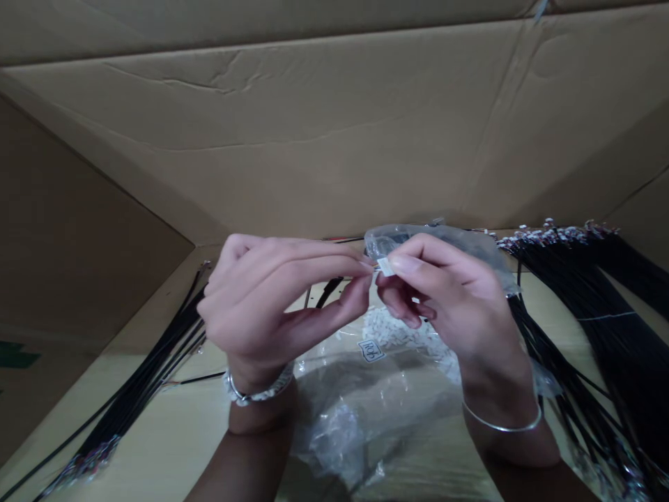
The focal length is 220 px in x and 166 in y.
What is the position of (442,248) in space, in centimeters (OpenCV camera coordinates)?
(6.1, -0.2, 11.6)

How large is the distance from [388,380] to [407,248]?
1.085 ft

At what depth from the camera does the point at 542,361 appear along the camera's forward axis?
289 mm

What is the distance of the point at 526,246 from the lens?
424 mm

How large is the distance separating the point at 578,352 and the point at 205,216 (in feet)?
2.70

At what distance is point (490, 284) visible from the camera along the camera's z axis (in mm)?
108

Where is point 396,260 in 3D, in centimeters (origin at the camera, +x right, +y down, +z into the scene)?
(3.4, 0.7, 11.6)

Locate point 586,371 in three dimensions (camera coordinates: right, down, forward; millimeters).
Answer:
(377, 240, 276)

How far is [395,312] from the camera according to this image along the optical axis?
0.12m

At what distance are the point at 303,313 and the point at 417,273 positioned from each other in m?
0.07

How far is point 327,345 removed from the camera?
1.224 feet

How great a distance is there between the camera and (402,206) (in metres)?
0.50

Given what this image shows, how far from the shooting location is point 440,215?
50.5 cm

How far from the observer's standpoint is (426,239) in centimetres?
11.9

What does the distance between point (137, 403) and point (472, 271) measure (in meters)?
0.54

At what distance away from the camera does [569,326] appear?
0.32m
